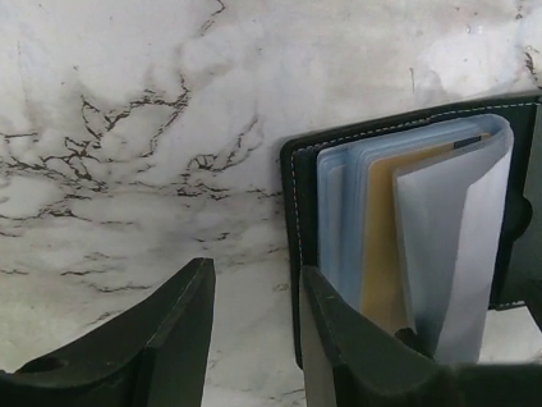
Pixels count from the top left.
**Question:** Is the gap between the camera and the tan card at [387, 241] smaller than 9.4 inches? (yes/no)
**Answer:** yes

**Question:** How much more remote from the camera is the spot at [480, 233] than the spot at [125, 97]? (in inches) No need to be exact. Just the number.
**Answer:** 1

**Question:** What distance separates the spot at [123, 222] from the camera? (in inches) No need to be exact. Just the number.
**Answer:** 6

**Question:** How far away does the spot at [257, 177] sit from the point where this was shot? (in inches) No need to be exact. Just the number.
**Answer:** 7

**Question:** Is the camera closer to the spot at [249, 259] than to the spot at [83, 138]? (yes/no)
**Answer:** no

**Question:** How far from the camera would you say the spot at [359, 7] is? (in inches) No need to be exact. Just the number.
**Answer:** 6

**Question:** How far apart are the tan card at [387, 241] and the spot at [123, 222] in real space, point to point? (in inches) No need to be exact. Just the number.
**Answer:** 4

